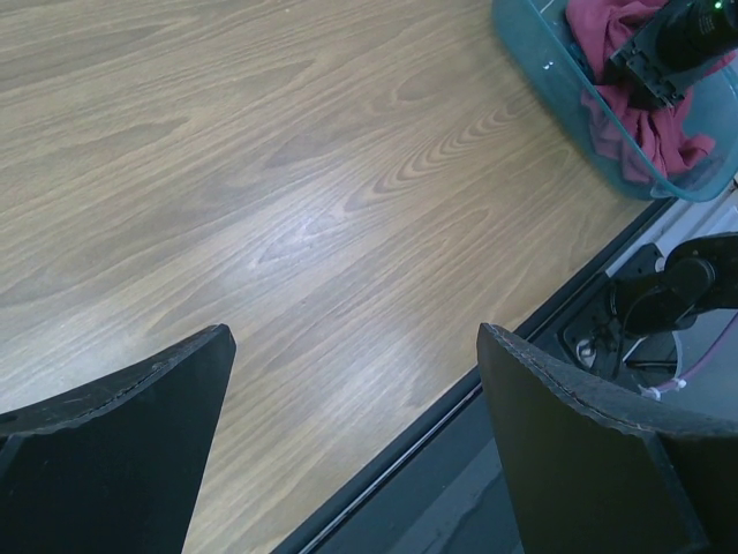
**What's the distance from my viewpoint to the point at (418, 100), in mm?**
approx. 459 mm

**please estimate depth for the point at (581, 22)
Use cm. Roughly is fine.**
approx. 55 cm

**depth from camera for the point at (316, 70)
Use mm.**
approx. 421 mm

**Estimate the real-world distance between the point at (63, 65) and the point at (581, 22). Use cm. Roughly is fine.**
approx. 56 cm

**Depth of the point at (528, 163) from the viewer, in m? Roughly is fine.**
approx. 0.50 m

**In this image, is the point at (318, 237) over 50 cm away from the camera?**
no

